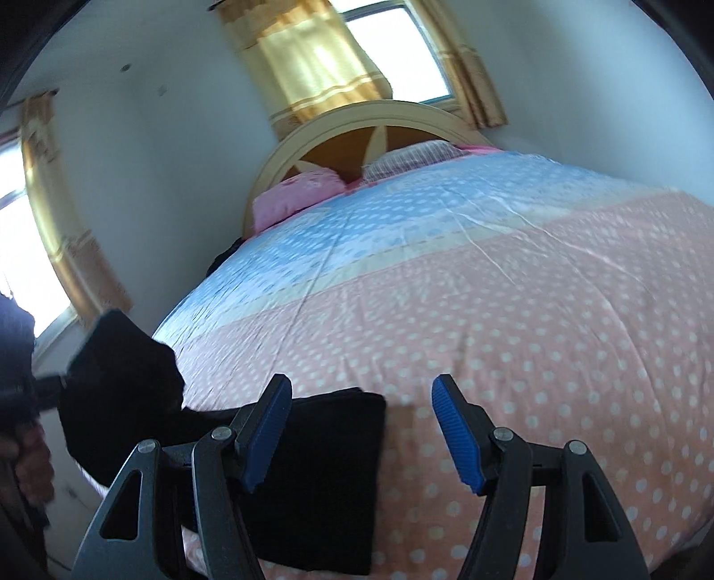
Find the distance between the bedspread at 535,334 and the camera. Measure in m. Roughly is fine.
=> 0.2
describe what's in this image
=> A bedroom seen past gripper fingers, with a bed in a pink and blue polka-dot cover, a rounded headboard, gold curtains and a black piece of fabric at the near edge of the bed.
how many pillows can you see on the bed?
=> two pillows
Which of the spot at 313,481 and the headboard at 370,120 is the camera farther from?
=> headboard
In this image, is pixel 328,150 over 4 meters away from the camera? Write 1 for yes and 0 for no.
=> 0
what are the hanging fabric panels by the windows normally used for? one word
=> shading
